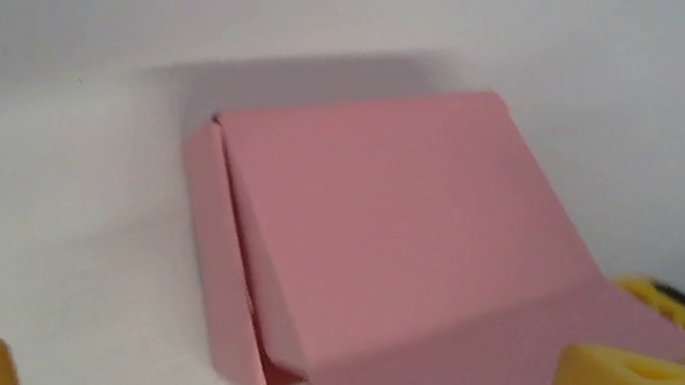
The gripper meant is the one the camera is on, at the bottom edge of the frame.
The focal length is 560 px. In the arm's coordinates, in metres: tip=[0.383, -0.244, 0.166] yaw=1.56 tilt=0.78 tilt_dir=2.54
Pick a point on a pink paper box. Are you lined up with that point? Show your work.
Pink paper box: at (369, 232)
Going straight down, the gripper lands at: (111, 303)
Gap right in the image: about 0.077 m
Gap up in the image: about 0.027 m
Image right, in the arm's axes = (cos(yaw), sin(yaw)) = (cos(1.56), sin(1.56)) = (0.011, 1.000)
Image up, in the arm's axes = (-sin(yaw), cos(yaw)) = (-1.000, 0.011)
Move = gap right * image right + gap up * image up = 0.077 * (0.011, 1.000) + 0.027 * (-1.000, 0.011) = (-0.026, 0.077) m
Goal = tip + move = (0.383, -0.244) + (-0.026, 0.077) = (0.357, -0.167) m
Distance to move = sqrt((-0.026)^2 + 0.077^2) = 0.081 m
Lined up (within 0.02 m)? 0.081 >= 0.02, so no
